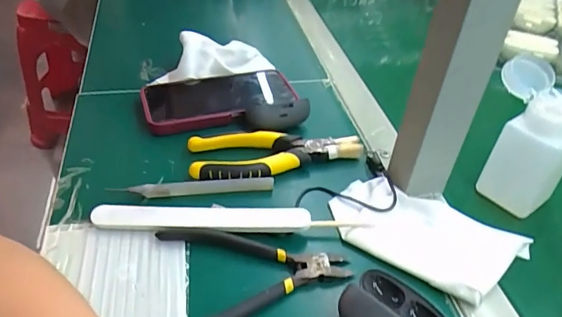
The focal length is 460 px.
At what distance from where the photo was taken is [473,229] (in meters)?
0.373

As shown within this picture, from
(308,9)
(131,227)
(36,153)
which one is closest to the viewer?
(131,227)

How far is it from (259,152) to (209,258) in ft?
0.400

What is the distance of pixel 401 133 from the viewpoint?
0.403 m

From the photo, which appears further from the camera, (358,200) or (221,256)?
(358,200)

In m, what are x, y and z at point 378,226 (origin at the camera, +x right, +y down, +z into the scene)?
(0.081, 0.056, 0.380)

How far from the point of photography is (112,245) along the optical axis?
359 mm

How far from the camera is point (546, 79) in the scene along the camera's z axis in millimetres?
396

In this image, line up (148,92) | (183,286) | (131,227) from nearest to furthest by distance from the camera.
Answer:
1. (183,286)
2. (131,227)
3. (148,92)

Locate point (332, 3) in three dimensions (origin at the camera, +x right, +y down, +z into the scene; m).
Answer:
(0.097, -0.292, 0.863)

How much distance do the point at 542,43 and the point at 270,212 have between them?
1.617 ft

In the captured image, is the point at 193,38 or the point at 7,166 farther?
the point at 7,166

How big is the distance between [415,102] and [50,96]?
5.326 ft

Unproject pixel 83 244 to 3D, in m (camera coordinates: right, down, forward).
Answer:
(-0.156, 0.068, 0.361)

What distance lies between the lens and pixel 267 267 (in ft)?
1.175

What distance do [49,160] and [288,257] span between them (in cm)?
147.0

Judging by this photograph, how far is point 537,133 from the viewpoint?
1.258 ft

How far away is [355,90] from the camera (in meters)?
0.574

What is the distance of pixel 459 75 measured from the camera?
34.2 cm

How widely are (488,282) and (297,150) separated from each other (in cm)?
19.8

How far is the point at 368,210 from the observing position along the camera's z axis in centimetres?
39.8

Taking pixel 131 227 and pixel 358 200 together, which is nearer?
pixel 131 227

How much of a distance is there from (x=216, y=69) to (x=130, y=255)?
275 mm
